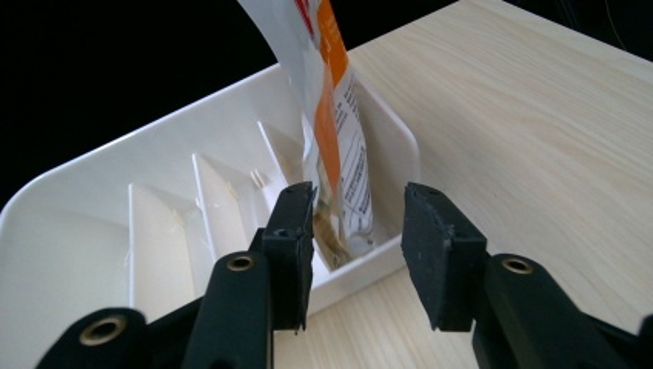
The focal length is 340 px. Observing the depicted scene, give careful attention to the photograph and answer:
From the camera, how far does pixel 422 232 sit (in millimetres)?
87

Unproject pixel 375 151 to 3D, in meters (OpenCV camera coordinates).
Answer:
(0.031, -0.021, 0.214)

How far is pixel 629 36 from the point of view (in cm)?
96.2

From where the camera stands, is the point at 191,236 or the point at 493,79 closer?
the point at 191,236

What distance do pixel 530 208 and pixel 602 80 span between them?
5.71 inches

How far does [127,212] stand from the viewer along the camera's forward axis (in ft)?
0.846

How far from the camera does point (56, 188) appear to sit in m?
0.224

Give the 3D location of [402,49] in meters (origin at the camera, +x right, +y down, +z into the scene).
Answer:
(0.085, -0.150, 0.371)

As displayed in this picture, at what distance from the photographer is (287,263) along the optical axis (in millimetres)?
74

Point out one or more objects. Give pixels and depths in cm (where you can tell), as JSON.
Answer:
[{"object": "tray", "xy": [99, 202], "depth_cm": 24.3}, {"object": "bag", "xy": [339, 129]}]

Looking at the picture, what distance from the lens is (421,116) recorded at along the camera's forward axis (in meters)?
0.300

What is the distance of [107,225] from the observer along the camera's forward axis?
0.842 feet

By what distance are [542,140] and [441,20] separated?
21.2cm

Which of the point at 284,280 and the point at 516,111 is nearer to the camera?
the point at 284,280

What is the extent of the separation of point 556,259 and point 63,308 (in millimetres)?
301

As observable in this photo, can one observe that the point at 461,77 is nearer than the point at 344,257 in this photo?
No

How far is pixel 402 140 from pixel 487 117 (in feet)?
0.478

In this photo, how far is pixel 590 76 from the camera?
0.278 metres
